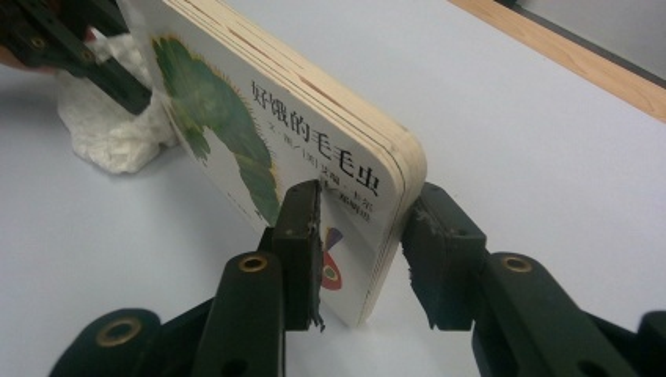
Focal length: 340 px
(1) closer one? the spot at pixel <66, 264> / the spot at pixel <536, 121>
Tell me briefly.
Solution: The spot at pixel <66, 264>, I think.
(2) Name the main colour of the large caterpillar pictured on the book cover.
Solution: Green
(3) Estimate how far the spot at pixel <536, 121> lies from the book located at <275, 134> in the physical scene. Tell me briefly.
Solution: Roughly 10.2 in in a straight line.
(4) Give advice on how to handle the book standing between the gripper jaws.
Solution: Grip it firmly across its thickness and keep it upright so that it doesn't tip or slip.
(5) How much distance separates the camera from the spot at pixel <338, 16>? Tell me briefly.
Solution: Approximately 14.8 in.
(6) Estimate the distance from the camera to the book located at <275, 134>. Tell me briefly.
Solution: Looks like 3.8 in.
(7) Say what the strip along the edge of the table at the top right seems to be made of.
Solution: Wood, or a wood-look material
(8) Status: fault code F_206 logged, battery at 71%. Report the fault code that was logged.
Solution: F_206
